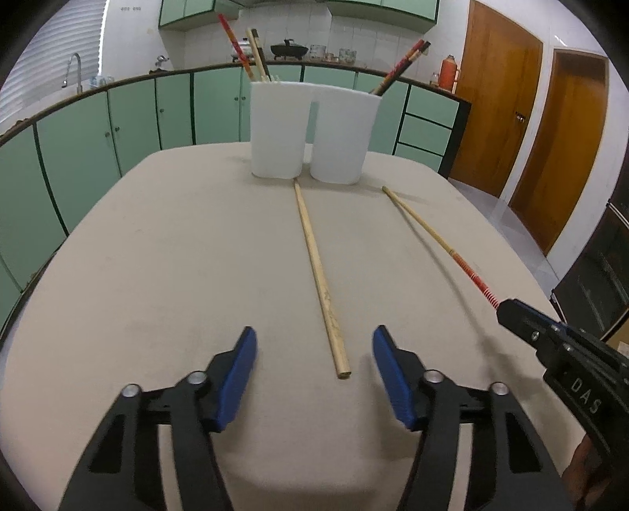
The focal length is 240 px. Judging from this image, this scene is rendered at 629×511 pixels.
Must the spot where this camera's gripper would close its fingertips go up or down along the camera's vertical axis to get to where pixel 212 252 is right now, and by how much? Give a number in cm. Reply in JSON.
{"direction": "up", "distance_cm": 4.7}

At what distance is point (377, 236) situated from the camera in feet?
0.722

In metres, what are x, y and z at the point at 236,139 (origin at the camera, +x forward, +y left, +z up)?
(1.668, 0.618, 1.025)

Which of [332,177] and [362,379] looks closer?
[362,379]

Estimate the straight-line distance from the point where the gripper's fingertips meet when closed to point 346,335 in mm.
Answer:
24

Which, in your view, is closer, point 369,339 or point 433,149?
point 369,339

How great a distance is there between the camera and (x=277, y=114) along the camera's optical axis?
0.222 metres

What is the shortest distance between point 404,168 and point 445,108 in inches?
55.59

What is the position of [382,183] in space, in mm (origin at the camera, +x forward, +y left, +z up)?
(311, -95, 116)

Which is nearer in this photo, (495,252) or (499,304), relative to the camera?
(499,304)

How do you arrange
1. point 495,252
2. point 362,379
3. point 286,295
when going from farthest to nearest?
1. point 495,252
2. point 286,295
3. point 362,379

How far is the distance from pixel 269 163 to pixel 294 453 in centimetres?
28.0

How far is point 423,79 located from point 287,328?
229.1cm

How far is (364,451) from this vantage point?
0.092 meters

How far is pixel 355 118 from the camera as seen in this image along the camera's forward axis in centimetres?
22.6

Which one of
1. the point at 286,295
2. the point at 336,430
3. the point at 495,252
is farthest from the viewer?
the point at 495,252

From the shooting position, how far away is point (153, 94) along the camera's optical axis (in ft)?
3.332

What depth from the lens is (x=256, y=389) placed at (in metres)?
0.112

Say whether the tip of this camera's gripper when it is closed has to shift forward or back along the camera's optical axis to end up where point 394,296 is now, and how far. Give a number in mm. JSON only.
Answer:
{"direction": "forward", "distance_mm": 39}

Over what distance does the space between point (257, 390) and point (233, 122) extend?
197.9 cm

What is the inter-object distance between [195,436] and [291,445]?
0.063 m

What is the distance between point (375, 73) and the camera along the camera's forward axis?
1152 millimetres

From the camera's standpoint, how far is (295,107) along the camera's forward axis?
0.709ft

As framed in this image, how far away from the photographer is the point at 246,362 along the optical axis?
100 mm

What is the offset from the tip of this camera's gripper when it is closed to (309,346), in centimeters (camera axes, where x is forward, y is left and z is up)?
(0.4, 0.2, -1.1)

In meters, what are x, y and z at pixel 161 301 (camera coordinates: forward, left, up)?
(0.141, 0.105, -0.024)

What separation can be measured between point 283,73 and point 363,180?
1567 mm
